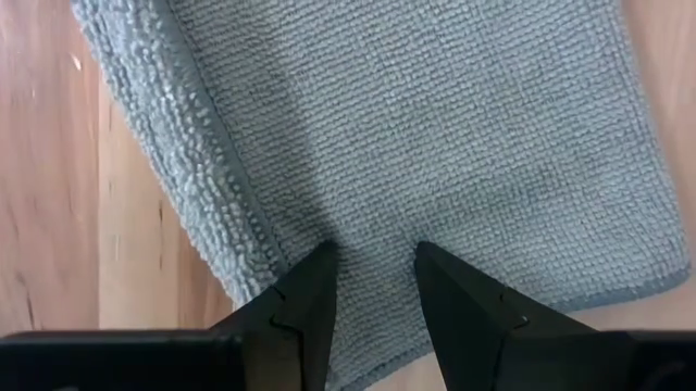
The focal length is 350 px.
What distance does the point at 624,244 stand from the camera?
107mm

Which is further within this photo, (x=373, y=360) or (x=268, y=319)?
(x=373, y=360)

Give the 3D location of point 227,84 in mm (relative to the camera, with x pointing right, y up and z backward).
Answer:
(-37, 34, -105)

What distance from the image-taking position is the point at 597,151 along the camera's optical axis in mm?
106

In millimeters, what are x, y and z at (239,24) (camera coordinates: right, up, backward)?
(-33, 52, -103)

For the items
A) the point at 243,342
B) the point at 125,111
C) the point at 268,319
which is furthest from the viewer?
the point at 125,111

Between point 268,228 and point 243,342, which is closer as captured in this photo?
point 243,342

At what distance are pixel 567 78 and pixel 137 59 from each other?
123 mm

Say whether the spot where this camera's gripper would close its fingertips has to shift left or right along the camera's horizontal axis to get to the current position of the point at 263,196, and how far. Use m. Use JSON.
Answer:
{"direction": "left", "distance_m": 0.037}

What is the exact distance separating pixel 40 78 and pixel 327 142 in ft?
0.307

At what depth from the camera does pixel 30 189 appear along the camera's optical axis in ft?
0.380

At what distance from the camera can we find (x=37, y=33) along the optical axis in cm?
10.8

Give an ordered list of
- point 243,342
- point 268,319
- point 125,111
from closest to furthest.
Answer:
point 243,342 < point 268,319 < point 125,111

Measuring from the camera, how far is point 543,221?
109mm

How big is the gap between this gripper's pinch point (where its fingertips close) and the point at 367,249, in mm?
6

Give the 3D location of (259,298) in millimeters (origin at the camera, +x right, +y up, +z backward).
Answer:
(-18, -19, -69)

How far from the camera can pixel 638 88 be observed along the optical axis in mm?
103

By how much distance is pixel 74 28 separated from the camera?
108 mm

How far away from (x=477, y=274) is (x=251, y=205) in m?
0.066

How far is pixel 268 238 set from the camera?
4.23 inches

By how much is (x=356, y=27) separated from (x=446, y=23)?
0.087 feet

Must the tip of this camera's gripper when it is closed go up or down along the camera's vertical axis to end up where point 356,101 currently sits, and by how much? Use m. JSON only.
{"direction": "up", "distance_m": 0.048}

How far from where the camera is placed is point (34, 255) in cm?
11.9

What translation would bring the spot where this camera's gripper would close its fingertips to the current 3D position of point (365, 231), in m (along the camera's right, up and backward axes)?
(-0.005, 0.009, 0.000)

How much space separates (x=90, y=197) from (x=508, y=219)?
5.35 inches

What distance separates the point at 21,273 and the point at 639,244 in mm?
203

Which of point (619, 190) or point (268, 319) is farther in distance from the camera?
point (619, 190)
